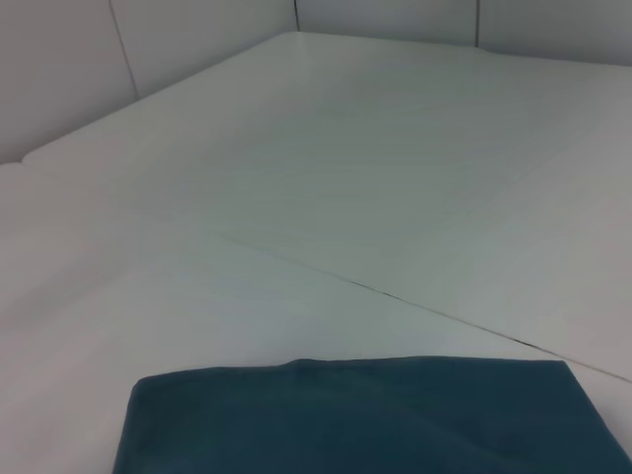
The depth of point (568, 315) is 0.44 m.
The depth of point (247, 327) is 0.48 m.
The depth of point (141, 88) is 0.96 m.
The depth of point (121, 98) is 0.93 m.
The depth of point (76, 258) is 0.60 m.
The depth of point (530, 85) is 0.82 m.
